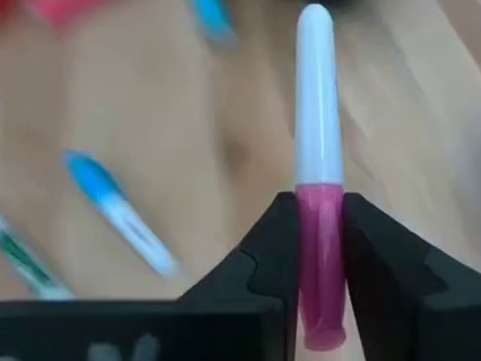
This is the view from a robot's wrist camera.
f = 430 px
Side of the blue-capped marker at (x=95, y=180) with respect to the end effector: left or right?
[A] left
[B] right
A
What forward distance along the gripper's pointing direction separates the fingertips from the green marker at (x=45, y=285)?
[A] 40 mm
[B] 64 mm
B
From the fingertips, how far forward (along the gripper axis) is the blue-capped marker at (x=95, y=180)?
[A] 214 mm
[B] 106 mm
B
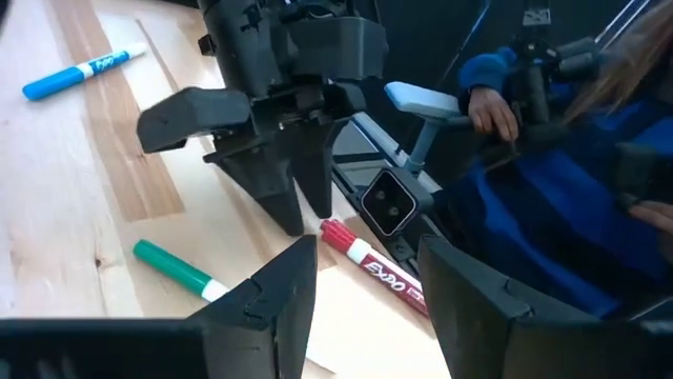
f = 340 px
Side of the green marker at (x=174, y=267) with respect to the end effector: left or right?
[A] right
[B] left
B
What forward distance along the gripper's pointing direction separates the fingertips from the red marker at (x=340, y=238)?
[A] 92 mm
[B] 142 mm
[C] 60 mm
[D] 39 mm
B
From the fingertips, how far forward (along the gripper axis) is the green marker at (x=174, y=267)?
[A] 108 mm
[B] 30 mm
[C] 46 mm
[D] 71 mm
D
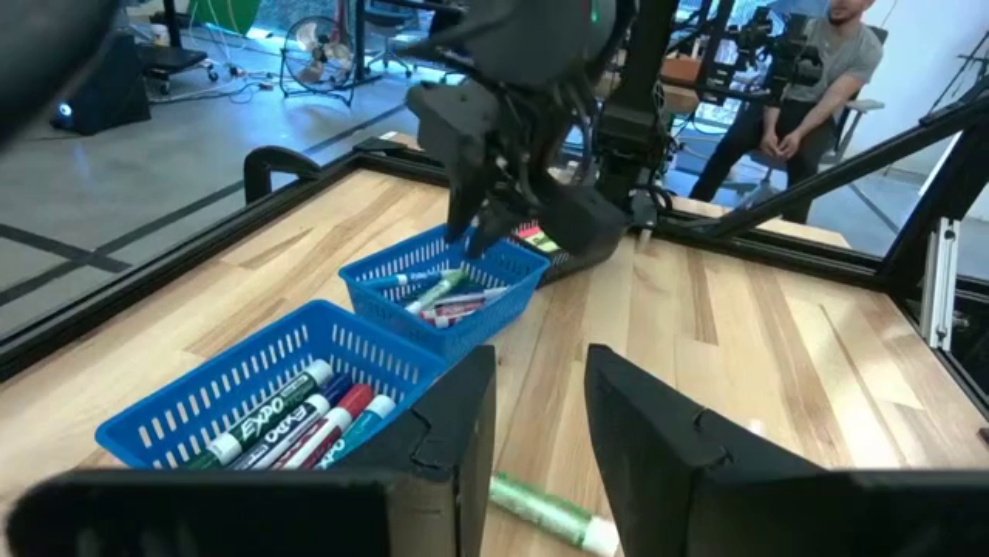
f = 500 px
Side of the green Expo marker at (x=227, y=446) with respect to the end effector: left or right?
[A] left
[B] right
A
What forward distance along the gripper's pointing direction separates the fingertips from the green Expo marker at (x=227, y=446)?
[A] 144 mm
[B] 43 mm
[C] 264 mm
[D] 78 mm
A
